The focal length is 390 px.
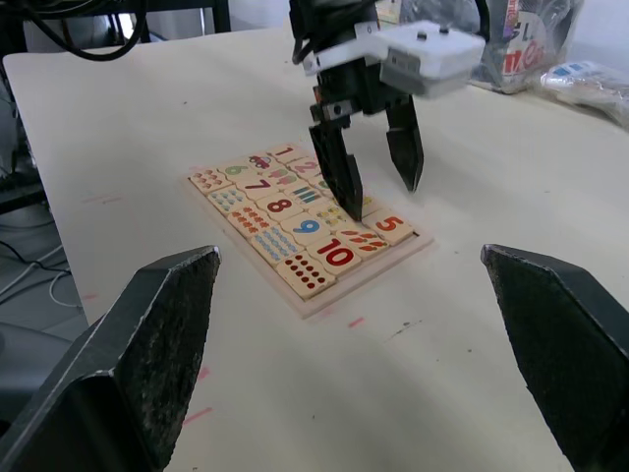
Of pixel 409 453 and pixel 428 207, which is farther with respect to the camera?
pixel 428 207

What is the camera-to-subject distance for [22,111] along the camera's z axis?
476 mm

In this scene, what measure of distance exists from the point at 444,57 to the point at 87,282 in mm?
262

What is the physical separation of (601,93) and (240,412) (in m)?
0.572

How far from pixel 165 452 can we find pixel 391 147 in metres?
0.310

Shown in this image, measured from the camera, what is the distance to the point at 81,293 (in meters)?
0.250

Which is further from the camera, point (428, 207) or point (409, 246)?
point (428, 207)

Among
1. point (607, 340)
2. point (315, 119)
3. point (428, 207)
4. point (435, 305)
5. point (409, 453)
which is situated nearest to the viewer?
point (607, 340)

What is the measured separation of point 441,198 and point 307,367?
0.205m

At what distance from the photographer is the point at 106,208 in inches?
12.67

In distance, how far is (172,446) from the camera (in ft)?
0.231

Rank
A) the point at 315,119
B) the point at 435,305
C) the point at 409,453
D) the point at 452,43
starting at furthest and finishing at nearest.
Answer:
the point at 315,119
the point at 435,305
the point at 452,43
the point at 409,453

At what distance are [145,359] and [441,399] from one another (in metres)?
0.179

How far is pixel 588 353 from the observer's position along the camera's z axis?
0.208 ft

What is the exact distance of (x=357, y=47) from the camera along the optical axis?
24.3 cm

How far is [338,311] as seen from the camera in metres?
0.244

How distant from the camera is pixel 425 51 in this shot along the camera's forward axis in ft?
0.679

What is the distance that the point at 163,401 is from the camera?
0.068 metres

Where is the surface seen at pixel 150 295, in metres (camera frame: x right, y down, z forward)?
(-0.029, 0.011, 0.068)

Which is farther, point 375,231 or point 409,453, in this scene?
point 375,231

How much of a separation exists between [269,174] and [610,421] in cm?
32.8

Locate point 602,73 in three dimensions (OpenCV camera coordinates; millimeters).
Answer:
(398, -223, 524)

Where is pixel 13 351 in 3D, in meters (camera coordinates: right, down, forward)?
(-0.299, 0.116, 0.376)
